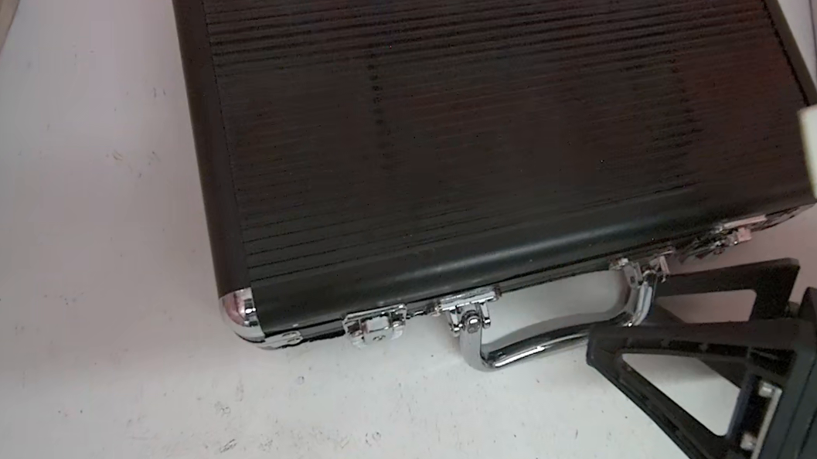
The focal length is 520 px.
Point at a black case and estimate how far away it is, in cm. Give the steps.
Location: (499, 85)
Opposite edges: (192, 119), (786, 26)
Span in the image = sqrt((786 - 192)^2 + (119 - 26)^2) = 601 px
Actual span: about 28.8 cm
Distance from the camera = focal length * actual span / span in the image = 520 * 28.8 / 601 = 24.9 cm
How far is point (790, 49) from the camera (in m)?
0.26
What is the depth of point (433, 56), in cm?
23.5
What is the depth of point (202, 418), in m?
0.25
